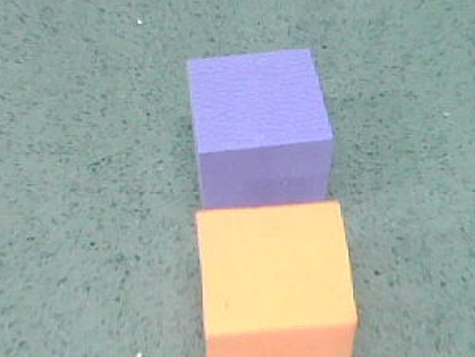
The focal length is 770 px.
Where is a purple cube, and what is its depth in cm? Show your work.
Pixel: (260, 119)
Endpoints: (196, 136), (328, 122)
Apparent size = sqrt((328 - 196)^2 + (136 - 122)^2) = 133 px
True size: about 5.9 cm
Distance = focal length * true size / apparent size = 770 * 5.9 / 133 = 34.2 cm
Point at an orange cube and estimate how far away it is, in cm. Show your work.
Pixel: (277, 283)
Endpoints: (203, 306), (353, 295)
Apparent size = sqrt((353 - 203)^2 + (306 - 295)^2) = 150 px
True size: about 5.7 cm
Distance = focal length * true size / apparent size = 770 * 5.7 / 150 = 29.3 cm
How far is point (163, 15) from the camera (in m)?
0.47
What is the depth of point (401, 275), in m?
0.37
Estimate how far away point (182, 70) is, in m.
0.45
